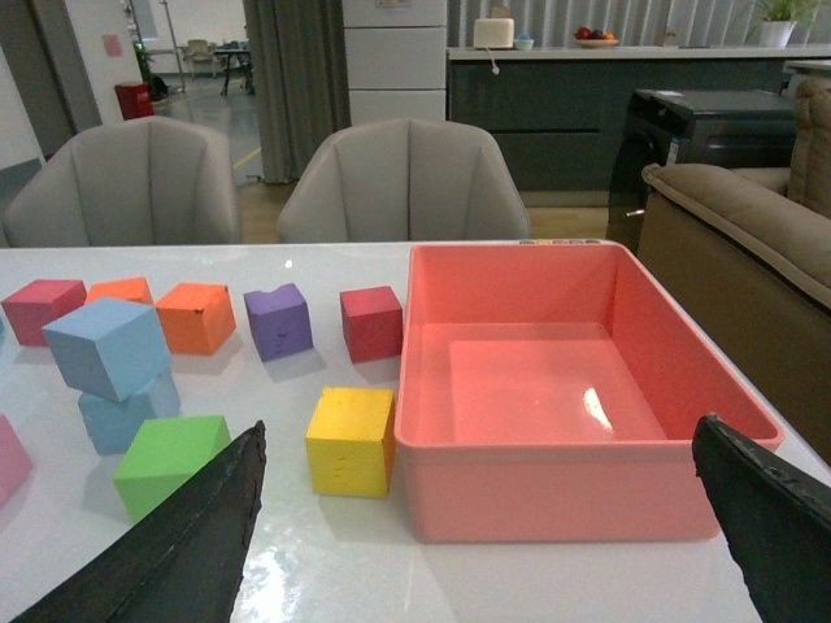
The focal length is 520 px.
With respect to the fingers, the yellow foam cube is located on the left.
To line the gripper up with the yellow foam cube in its own frame, it must move 0.199 metres down.
